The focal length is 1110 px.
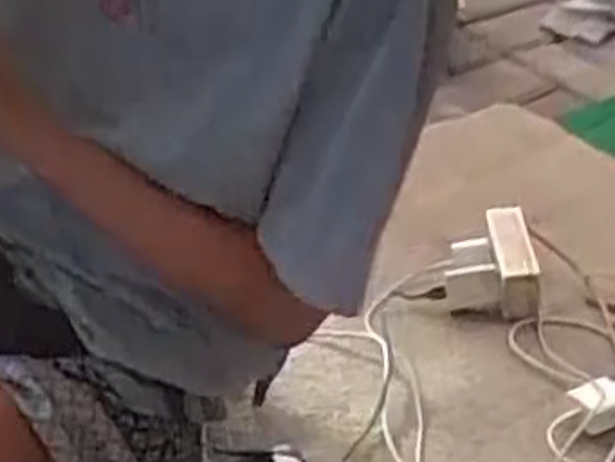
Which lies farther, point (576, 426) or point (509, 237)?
point (509, 237)

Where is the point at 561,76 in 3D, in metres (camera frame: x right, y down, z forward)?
(0.368, -0.223, 1.598)

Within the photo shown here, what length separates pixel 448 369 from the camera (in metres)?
0.997

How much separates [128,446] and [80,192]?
0.625ft

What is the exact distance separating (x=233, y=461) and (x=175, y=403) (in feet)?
0.222

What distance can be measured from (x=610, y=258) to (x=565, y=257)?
0.278ft

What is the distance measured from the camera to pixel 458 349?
1.023 metres

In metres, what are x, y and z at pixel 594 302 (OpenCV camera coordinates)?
(0.292, 0.073, 1.114)

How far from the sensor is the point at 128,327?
782 mm

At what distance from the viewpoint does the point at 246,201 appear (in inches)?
38.59

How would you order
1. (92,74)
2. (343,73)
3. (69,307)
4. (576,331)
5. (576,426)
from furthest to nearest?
(576,331)
(576,426)
(92,74)
(69,307)
(343,73)

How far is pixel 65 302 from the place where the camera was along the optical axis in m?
0.746

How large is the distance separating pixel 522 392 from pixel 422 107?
37.0cm

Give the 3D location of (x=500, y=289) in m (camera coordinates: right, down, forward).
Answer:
(0.192, 0.058, 1.092)

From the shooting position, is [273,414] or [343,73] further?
[273,414]

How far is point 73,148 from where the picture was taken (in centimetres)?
73.0

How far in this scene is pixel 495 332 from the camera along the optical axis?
1.070 m

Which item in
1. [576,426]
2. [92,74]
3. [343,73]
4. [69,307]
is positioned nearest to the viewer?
[343,73]

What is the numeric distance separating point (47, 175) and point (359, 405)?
14.33 inches

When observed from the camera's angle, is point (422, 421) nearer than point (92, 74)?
No

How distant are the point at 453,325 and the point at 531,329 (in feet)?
0.261

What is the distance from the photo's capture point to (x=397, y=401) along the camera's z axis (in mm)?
955

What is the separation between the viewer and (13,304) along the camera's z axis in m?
0.803
